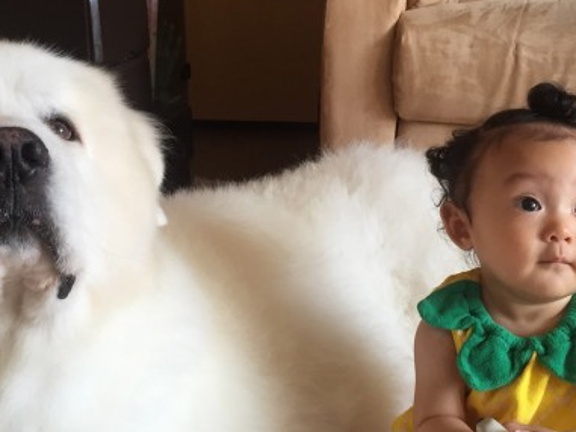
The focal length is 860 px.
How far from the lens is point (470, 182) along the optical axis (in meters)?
1.27

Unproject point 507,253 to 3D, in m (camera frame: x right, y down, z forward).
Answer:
(0.30, 0.05, 1.19)

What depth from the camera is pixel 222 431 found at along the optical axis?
1.20 meters

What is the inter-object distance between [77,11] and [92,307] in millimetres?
1674

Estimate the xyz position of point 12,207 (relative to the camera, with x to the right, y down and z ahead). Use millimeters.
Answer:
(-324, -10, 999)

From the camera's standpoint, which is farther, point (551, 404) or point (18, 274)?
point (551, 404)

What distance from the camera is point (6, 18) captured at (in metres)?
2.58

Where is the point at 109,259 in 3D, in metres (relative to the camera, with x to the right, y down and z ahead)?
(-0.23, 0.05, 1.08)

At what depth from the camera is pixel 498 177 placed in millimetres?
1215

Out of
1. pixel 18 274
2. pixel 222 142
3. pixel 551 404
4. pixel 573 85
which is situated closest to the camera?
pixel 18 274

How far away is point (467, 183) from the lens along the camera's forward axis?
1281 millimetres

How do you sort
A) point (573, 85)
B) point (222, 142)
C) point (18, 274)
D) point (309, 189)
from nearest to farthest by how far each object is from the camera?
point (18, 274), point (309, 189), point (573, 85), point (222, 142)

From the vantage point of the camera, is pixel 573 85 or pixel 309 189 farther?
pixel 573 85

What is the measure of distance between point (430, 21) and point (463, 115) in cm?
31

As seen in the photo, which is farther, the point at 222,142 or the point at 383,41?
the point at 222,142

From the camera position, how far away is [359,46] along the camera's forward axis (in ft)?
9.23

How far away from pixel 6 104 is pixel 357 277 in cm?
77

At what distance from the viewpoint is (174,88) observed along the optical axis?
3.92m

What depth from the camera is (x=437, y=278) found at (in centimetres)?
172

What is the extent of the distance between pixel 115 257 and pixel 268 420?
0.38 m

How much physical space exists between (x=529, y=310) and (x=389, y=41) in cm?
170

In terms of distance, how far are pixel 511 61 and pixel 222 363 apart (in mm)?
1743

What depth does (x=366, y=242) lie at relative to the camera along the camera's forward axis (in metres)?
1.71
